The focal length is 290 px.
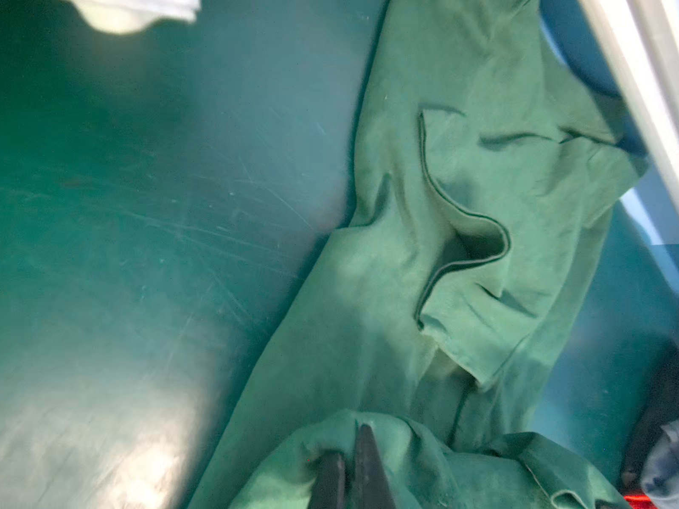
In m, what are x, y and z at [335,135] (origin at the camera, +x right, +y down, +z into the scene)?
(-0.003, -0.066, 0.172)

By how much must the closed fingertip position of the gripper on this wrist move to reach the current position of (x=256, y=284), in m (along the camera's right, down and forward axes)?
(-0.047, -0.038, 0.067)

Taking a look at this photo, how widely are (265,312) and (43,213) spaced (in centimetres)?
10.3

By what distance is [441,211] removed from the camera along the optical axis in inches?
7.80

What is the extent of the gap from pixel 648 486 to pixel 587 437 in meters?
0.11

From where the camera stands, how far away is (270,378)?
16.2cm

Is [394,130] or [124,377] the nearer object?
[124,377]

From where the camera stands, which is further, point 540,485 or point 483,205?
point 483,205

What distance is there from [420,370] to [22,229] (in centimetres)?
22.6

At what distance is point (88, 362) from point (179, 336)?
3.8 centimetres

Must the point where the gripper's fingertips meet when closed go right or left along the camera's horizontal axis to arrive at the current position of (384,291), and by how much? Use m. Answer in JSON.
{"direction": "right", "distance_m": 0.029}

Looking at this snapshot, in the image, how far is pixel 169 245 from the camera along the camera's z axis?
0.14m

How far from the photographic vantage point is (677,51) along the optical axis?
0.546 feet

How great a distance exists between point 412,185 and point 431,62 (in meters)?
0.08

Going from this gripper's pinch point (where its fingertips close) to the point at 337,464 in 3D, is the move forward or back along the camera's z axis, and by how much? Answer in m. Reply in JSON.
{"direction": "back", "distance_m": 0.020}

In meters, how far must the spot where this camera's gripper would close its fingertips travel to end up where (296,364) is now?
0.08

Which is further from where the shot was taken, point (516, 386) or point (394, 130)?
point (516, 386)

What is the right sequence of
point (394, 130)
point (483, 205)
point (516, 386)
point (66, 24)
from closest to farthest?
point (66, 24) → point (394, 130) → point (483, 205) → point (516, 386)

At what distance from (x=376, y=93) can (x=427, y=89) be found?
0.04 m

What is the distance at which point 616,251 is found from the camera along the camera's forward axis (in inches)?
12.65

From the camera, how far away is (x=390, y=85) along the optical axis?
0.602ft

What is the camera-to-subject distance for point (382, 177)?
0.604 ft

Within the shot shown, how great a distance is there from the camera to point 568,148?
0.819 ft

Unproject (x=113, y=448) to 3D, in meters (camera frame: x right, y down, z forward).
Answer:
(-0.110, 0.088, 0.137)

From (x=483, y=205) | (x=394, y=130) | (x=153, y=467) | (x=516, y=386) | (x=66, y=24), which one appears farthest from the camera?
(x=516, y=386)

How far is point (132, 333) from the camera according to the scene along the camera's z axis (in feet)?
0.45

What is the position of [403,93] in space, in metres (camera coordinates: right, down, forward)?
(0.042, -0.098, 0.188)
